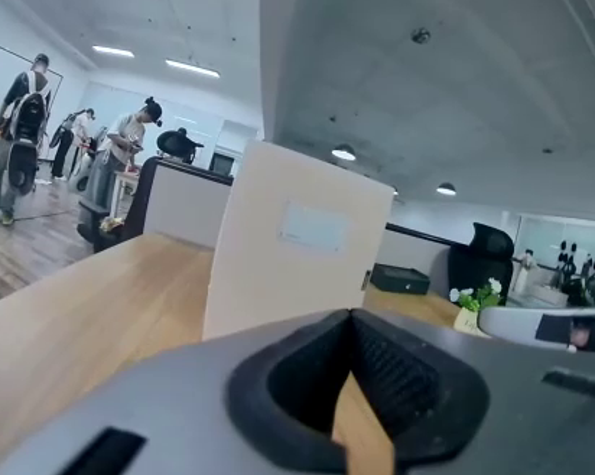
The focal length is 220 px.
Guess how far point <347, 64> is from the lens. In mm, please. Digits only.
2805
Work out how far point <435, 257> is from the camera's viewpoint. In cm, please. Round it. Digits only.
96
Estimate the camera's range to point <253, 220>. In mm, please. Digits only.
293
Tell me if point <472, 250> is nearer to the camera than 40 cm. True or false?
false
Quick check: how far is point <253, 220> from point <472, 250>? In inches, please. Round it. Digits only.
44
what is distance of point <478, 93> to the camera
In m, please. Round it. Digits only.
2.18
